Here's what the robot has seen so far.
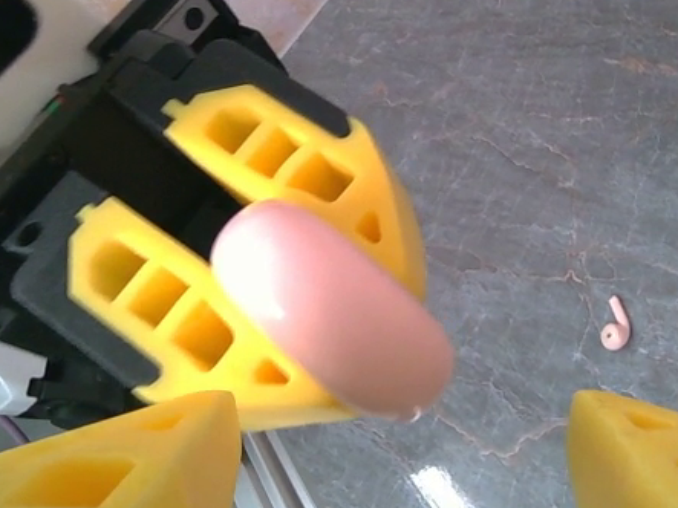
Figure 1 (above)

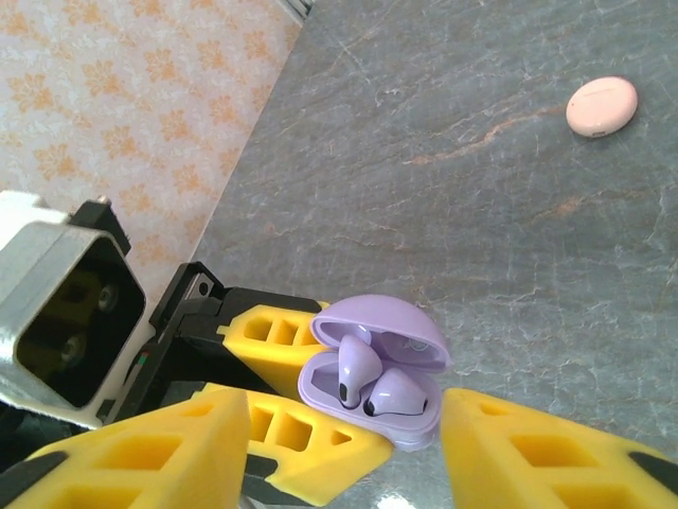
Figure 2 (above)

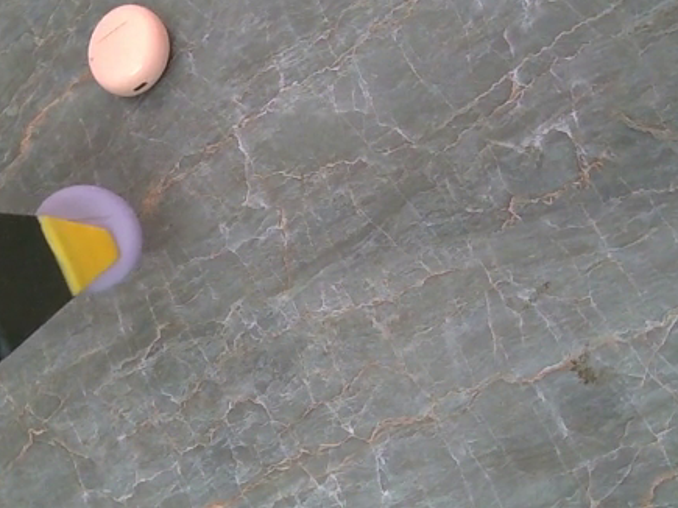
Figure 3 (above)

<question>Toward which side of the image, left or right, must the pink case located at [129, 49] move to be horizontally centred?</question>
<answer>right</answer>
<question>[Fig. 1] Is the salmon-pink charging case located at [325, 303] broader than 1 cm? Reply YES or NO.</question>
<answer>YES</answer>
